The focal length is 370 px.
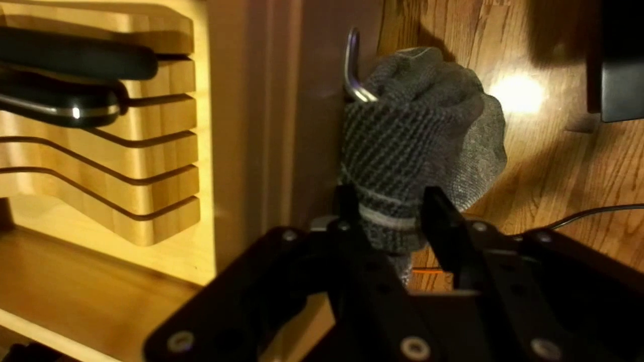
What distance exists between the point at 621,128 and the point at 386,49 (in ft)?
1.813

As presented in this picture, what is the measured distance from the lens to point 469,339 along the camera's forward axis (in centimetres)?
8.1

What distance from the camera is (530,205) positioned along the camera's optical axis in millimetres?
923

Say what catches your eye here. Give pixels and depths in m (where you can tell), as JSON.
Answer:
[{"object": "metal bar handle", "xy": [351, 63]}, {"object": "grey dish towel", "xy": [398, 145], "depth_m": 0.180}, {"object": "slotted knife block", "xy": [171, 153]}]

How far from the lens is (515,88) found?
0.857m

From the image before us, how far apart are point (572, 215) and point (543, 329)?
3.261 feet

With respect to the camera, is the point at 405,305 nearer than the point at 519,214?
Yes

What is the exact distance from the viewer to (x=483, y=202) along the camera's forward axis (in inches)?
37.74

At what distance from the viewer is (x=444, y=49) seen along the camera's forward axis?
0.884m

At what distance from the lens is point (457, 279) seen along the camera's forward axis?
12.6cm

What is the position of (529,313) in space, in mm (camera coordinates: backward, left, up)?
(-78, -44, -28)

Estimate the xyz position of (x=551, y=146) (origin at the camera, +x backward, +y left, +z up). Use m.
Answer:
(-0.867, -0.533, 0.084)

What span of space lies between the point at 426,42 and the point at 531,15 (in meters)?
0.222

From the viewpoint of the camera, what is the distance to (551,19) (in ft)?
2.610

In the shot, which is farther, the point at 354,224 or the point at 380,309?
the point at 354,224

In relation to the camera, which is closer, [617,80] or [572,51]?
[617,80]

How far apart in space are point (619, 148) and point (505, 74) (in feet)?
0.963

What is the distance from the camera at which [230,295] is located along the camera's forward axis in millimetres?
92
